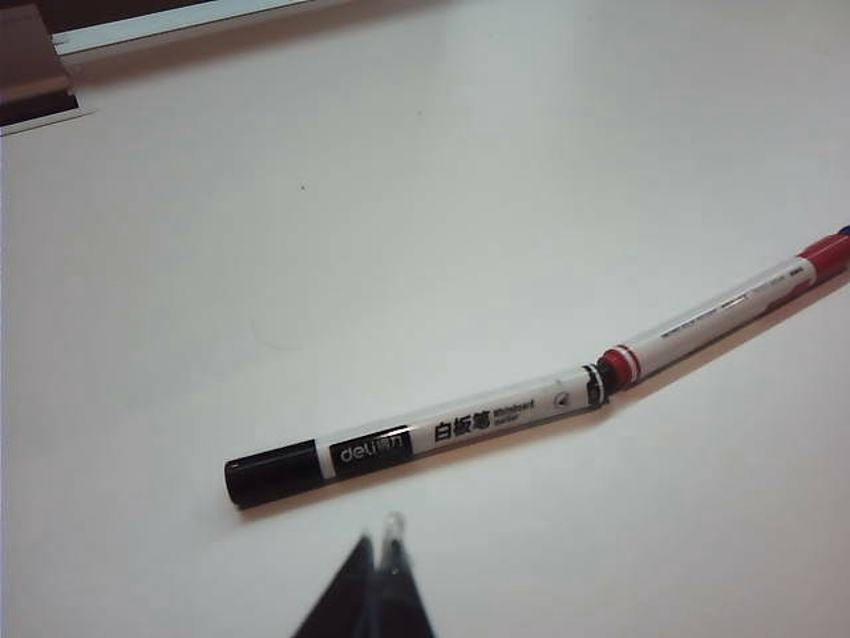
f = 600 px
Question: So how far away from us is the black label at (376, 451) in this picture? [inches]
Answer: 8.3 in.

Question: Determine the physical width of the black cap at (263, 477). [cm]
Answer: 1.6 cm.

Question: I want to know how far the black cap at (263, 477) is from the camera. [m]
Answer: 0.205 m.

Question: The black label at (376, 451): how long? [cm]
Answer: 2.7 cm.

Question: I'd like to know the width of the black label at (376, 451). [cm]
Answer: 1.2 cm.

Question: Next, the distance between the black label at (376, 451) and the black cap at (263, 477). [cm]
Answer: 3.9 cm.

